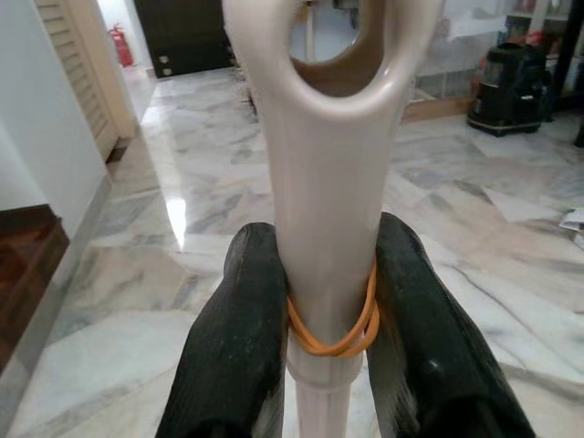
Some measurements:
From where this photo was taken, how far away is the spot at <349, 248>? Report lengths in m. Leave out the unit. Answer: 0.070
depth of the spot at <156, 314>
Report lengths in m. Leave out the unit. Answer: 1.114
What depth would a depth sensor at the camera report for the spot at <551, 407>? Report lengths in m. Leave out the unit. Answer: 0.814
The spot at <317, 418>: how much farther than the spot at <377, 280>? Report lengths in m. Leave out the unit. Answer: 0.044
